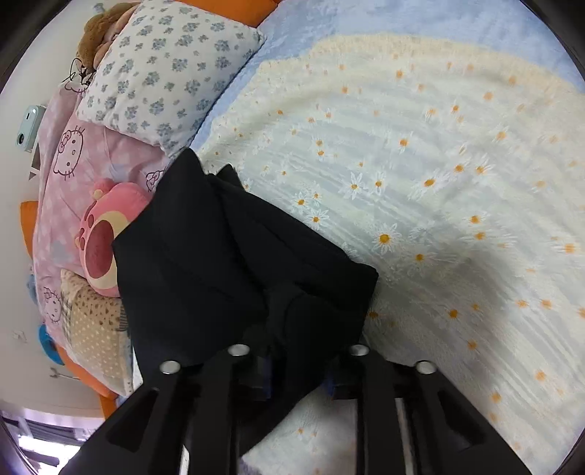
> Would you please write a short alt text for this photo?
A dark piece of fabric lies on a floral bedspread near pillows and plush toys, seen from just above a gripper.
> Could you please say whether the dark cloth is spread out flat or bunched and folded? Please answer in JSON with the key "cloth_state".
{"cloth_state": "bunched and folded"}
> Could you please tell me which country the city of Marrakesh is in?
Marrakesh is in Morocco.
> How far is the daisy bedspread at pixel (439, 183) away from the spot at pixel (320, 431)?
17 centimeters
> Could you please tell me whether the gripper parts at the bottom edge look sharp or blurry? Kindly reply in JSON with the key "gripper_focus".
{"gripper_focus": "blurry"}
